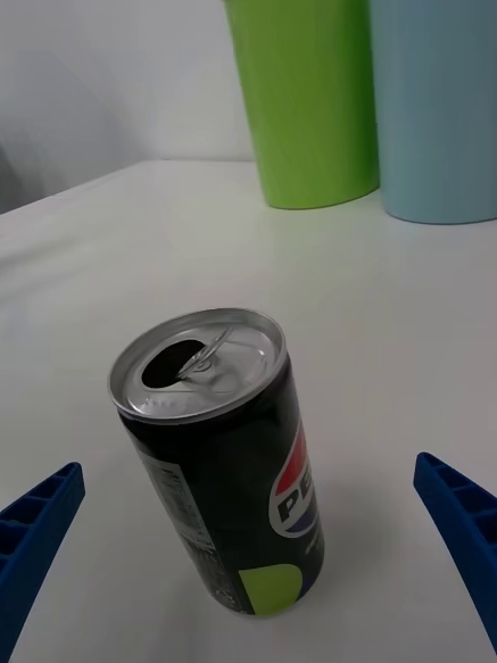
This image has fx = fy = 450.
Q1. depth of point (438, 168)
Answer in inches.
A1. About 15.6 inches

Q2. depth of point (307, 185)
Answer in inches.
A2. About 20.3 inches

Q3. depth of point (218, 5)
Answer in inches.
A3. About 26.8 inches

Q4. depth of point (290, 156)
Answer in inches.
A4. About 19.8 inches

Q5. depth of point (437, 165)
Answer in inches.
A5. About 15.5 inches

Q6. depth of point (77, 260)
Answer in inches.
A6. About 21.6 inches

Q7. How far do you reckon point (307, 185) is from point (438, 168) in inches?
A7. About 6.2 inches

